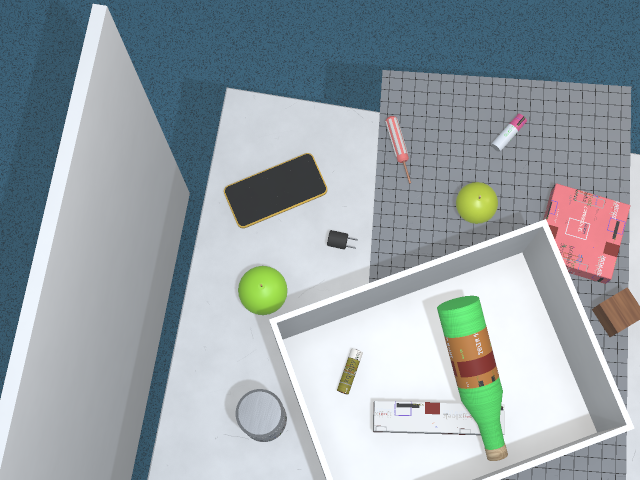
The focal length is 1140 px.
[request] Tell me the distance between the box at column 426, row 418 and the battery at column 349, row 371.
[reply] 0.4 feet
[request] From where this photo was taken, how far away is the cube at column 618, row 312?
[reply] 5.4 feet
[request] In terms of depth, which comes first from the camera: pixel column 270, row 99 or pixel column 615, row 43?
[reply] pixel column 270, row 99
